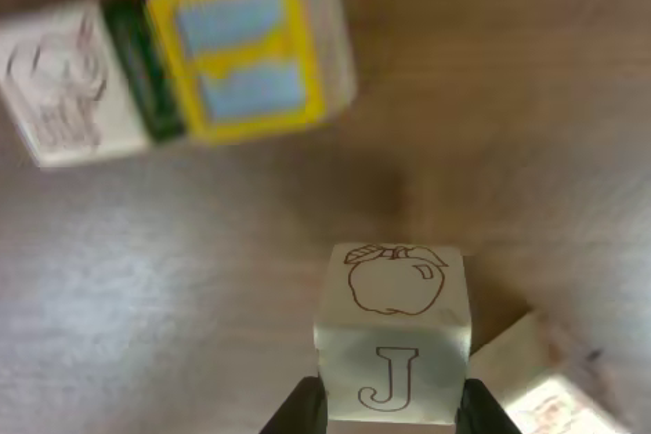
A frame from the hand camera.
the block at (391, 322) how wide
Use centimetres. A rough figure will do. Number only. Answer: 3
